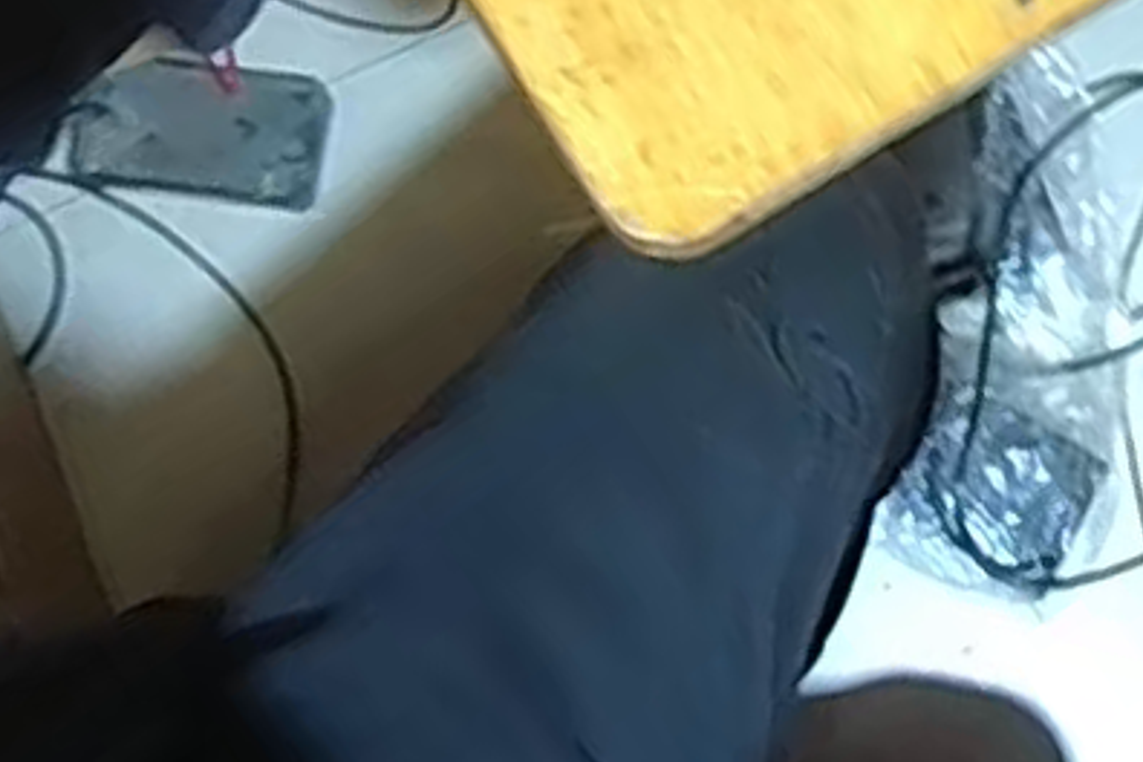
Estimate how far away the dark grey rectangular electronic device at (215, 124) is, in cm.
104.4
